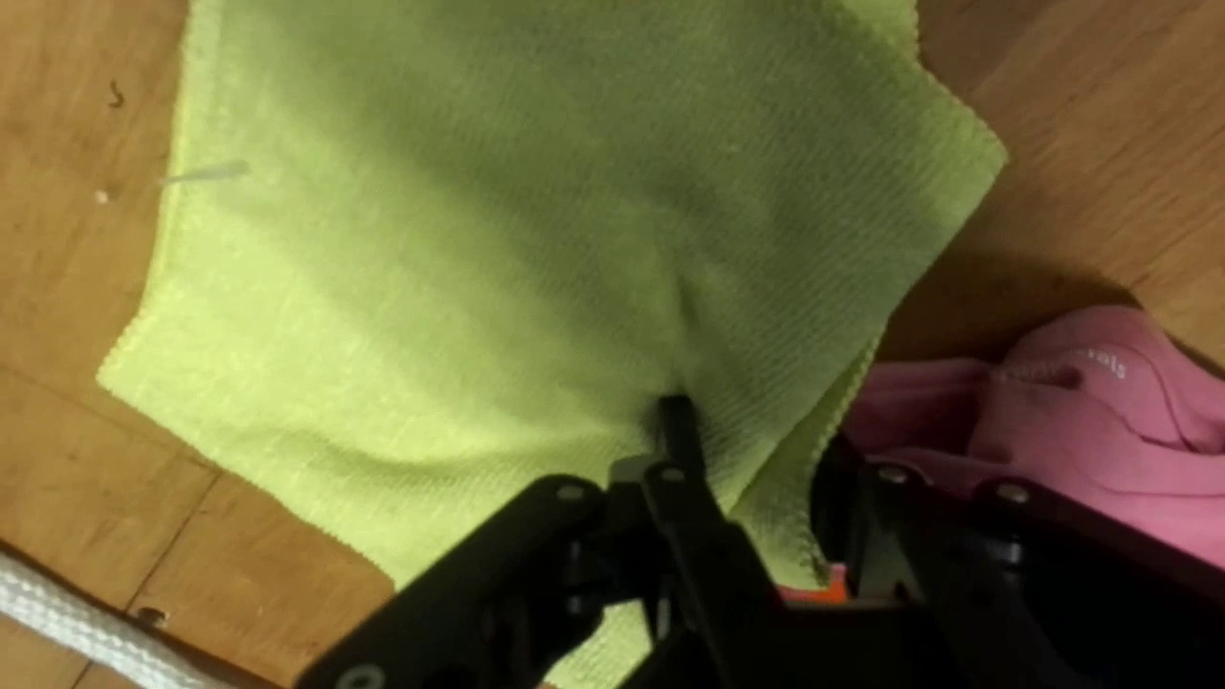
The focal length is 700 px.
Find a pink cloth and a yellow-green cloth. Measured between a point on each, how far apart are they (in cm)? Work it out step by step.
Pink cloth: at (1091, 417), depth ≈ 15.4 cm
Yellow-green cloth: at (585, 207), depth ≈ 14.4 cm
Offset in the image plane ≈ 11.9 cm
Depth offset = 15.4 − 14.4 = 1.0 cm
Straight-line distance = √(offset in the image plane² + depth offset²) = √(11.9² + 1.0²) = 11.9 cm
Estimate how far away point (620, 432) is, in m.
0.162
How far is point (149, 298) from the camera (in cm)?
17.1
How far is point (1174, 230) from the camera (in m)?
0.158
